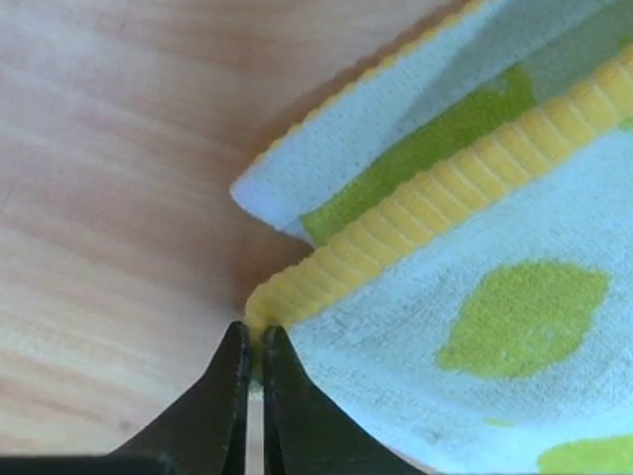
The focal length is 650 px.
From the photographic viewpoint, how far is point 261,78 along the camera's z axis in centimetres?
12.4

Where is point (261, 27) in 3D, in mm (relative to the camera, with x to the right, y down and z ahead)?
(-10, -39, 119)

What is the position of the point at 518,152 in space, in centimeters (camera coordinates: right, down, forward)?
(3.8, -1.6, 12.6)

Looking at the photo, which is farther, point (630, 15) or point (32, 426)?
point (32, 426)

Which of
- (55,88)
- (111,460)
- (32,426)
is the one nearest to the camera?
(111,460)

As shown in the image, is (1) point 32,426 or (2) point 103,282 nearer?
(2) point 103,282

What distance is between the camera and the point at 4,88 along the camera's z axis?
0.387 feet

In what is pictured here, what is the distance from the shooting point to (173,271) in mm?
144

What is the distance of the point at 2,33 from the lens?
0.11 metres

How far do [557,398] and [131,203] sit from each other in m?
0.11

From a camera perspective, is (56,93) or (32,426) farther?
(32,426)

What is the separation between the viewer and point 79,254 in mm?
139

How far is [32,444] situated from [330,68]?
0.419 ft

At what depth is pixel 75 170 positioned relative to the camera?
0.13 meters

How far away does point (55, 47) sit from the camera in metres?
0.12

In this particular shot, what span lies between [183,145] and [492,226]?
0.217 feet

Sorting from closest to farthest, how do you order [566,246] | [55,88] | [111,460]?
[111,460] < [55,88] < [566,246]

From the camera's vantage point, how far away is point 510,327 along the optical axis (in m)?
0.15

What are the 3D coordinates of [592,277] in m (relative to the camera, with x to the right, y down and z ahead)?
(0.060, 0.009, 0.145)

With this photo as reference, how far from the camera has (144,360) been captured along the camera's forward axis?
15.7cm

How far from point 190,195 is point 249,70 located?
2.9cm

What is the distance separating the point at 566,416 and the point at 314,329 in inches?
2.68
